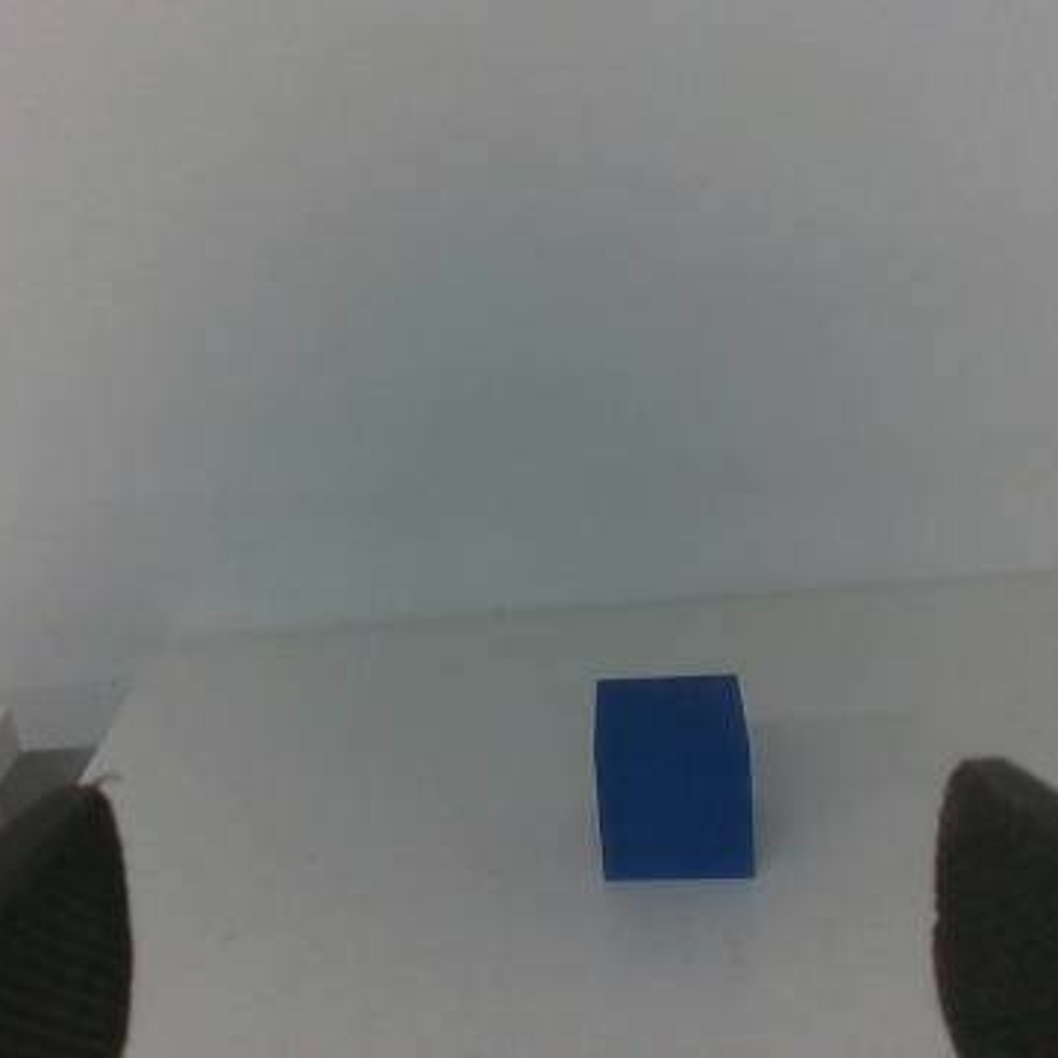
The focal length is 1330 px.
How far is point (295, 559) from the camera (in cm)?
64.6
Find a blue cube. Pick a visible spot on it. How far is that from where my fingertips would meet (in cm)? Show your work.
Where the fingertips would meet: pixel (531, 876), depth ≈ 11.9 cm
Blue cube: pixel (668, 730), depth ≈ 43.8 cm
Ahead = object depth - fingertip depth = 43.8 - 11.9 = 31.9 cm
Right of the fingertips ≈ 5.6 cm
Down from the fingertips ≈ 3.5 cm
Straight-line distance = sqrt(ahead^2 + right^2 + down^2) = sqrt(31.9^2 + 5.6^2 + 3.5^2) = 32.6 cm
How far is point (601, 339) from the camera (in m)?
0.597
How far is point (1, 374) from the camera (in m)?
0.615
